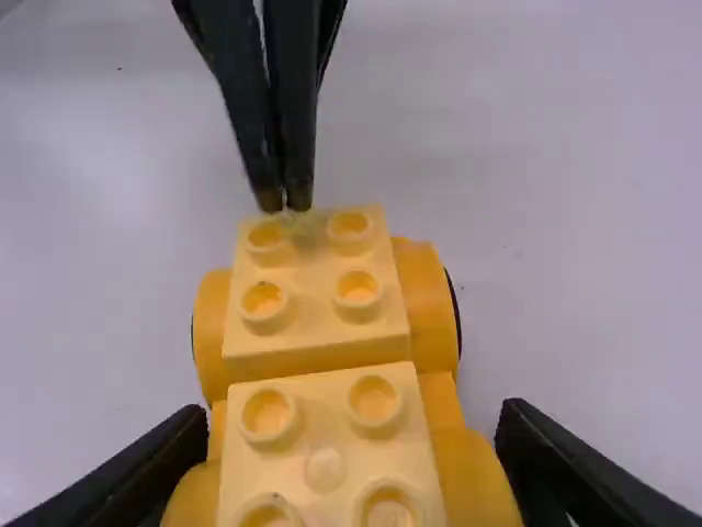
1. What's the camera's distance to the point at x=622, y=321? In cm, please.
About 12 cm from the camera.
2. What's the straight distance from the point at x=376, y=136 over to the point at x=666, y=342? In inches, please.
Roughly 5 in.
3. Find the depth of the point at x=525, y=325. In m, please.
0.12 m.
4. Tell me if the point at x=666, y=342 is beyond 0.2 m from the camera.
no
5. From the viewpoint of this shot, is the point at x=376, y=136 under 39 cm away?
yes
